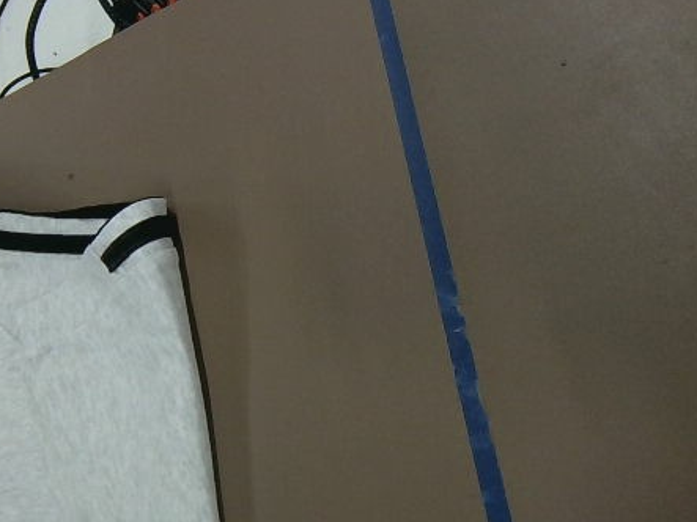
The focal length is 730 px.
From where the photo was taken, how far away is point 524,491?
0.953 feet

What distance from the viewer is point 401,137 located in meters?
0.35

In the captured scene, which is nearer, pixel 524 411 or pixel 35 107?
pixel 524 411

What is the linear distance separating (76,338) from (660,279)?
0.997 ft

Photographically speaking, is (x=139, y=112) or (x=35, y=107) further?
(x=35, y=107)

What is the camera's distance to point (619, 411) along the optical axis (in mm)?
280

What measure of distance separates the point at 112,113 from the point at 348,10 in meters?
0.16

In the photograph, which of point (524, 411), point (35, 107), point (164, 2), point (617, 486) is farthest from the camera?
point (164, 2)

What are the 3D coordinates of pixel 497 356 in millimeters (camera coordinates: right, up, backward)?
(64, -41, -307)

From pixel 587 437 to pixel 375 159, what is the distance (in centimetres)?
16.1

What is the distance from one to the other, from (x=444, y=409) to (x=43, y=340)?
9.52 inches

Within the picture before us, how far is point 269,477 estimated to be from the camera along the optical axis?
0.34 m

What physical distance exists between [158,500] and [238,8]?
26.8cm

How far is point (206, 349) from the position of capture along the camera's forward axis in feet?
1.24

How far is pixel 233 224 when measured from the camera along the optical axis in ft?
1.26

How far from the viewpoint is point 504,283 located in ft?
1.02

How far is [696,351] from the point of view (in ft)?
0.89

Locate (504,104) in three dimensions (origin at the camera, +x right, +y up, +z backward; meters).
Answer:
(0.071, 0.071, -0.329)

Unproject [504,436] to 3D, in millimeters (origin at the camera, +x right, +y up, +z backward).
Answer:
(65, -73, -299)

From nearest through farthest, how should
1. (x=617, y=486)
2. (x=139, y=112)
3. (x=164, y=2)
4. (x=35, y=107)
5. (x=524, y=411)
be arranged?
1. (x=617, y=486)
2. (x=524, y=411)
3. (x=139, y=112)
4. (x=35, y=107)
5. (x=164, y=2)

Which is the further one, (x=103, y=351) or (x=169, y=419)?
(x=103, y=351)

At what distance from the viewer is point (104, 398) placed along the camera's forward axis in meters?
0.39

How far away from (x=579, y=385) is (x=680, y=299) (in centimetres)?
5.2
